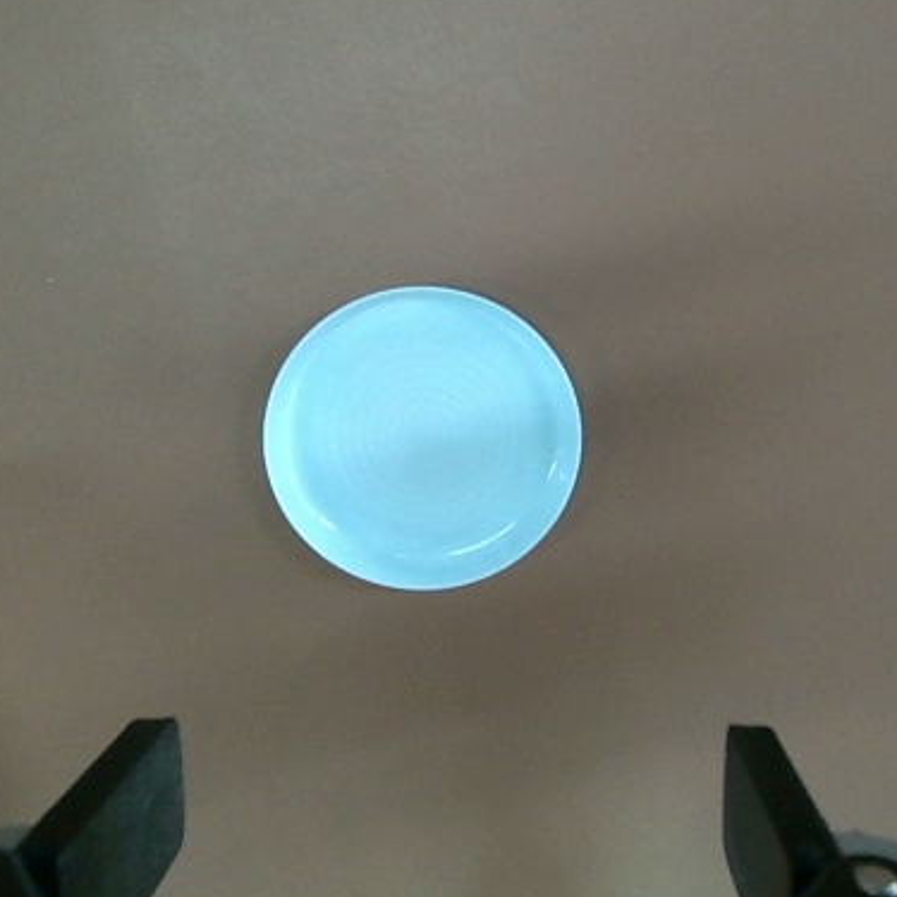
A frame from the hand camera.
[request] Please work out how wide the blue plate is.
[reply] 184 mm
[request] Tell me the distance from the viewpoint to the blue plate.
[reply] 554 mm
